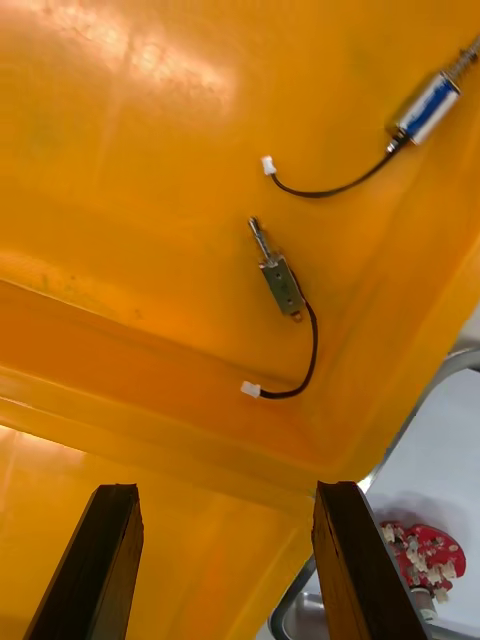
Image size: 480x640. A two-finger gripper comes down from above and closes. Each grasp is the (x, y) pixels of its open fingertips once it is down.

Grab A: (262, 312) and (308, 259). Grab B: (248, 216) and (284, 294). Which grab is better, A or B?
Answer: A

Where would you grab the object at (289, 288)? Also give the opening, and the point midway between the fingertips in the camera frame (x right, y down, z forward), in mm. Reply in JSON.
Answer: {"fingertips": [[242, 277], [302, 249]], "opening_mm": 35, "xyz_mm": [22, -25, 209]}

